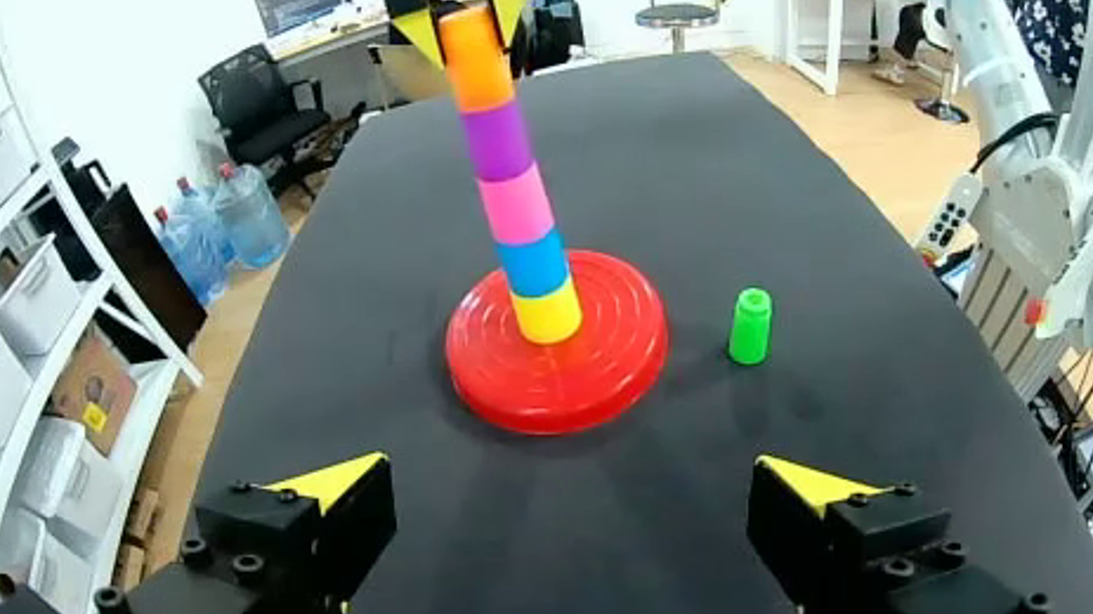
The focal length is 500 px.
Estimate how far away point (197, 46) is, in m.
2.009
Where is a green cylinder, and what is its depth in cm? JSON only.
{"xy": [751, 308], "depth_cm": 31.6}
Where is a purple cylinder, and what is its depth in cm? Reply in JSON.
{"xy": [494, 131], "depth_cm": 26.1}
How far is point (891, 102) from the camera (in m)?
2.403
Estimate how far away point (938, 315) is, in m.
0.338
